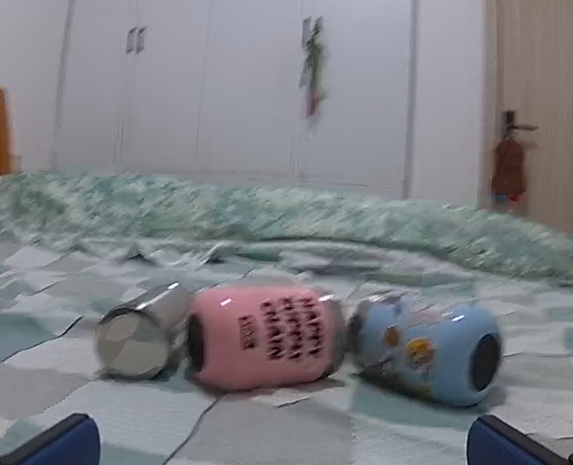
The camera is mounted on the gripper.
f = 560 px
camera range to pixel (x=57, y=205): 1.4 m
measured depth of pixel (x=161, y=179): 1.5 m
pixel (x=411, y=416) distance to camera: 0.4 m
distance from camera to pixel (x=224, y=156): 2.4 m
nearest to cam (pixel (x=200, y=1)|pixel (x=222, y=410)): pixel (x=222, y=410)
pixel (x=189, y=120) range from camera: 2.5 m
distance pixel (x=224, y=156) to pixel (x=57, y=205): 1.1 m
